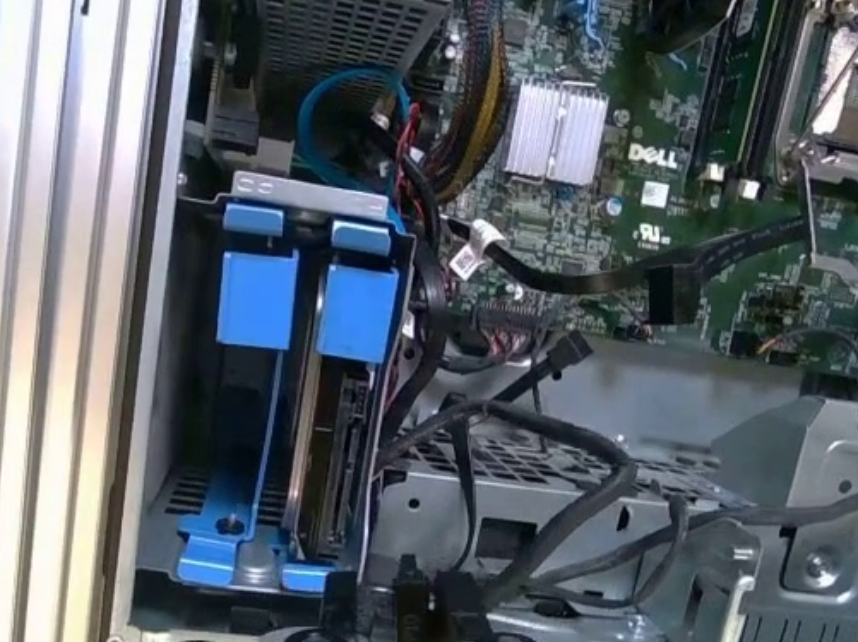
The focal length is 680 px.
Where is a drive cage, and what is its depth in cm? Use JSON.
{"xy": [291, 185], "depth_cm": 18.9}
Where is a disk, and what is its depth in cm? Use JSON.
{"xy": [338, 457], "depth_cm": 20.9}
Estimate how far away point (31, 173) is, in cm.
32.4
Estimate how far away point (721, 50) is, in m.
0.319
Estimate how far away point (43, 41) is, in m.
0.316
